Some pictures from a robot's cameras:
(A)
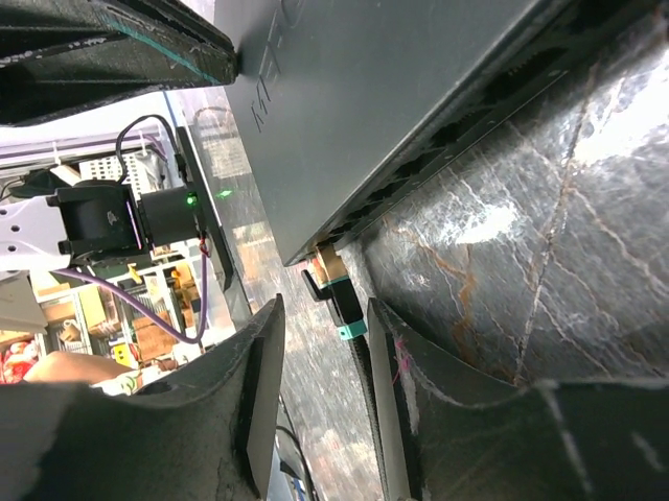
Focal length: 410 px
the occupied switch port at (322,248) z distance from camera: 144 millimeters
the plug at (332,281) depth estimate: 145 millimeters
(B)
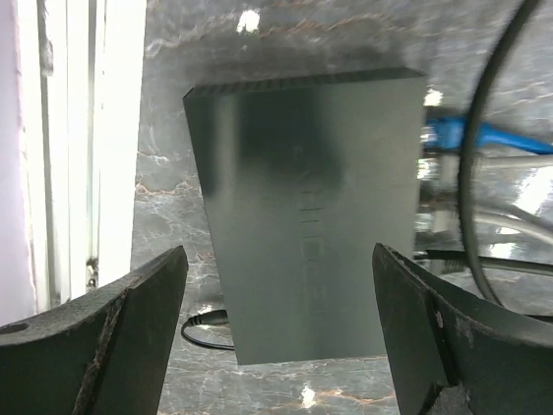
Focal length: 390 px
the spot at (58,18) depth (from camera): 173 millimeters
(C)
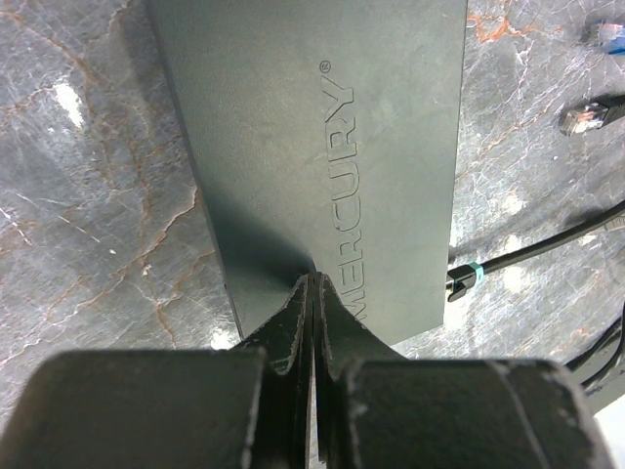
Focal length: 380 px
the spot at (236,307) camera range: 145 millimeters
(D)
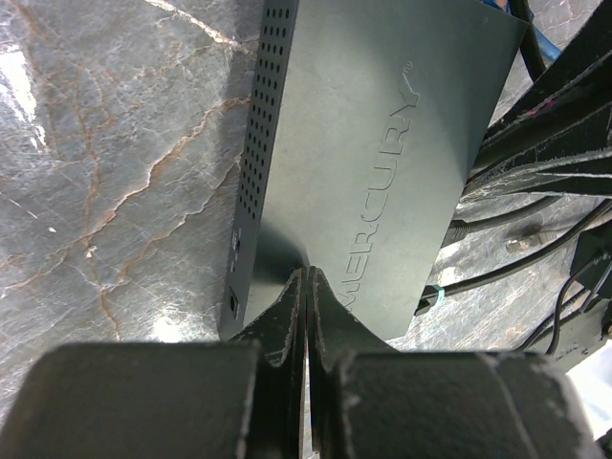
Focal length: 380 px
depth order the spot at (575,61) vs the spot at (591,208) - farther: The spot at (591,208)
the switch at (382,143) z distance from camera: 138 millimeters
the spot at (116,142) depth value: 122 millimeters
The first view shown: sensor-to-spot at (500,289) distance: 95 millimeters
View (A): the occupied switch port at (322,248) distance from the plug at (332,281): 12 millimeters
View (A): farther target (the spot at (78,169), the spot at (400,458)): The spot at (78,169)
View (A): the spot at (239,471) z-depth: 73 millimeters
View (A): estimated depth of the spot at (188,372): 83 millimeters
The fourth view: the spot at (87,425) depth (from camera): 30 millimeters
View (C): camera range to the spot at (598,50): 192 millimeters
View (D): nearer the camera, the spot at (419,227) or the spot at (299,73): The spot at (299,73)
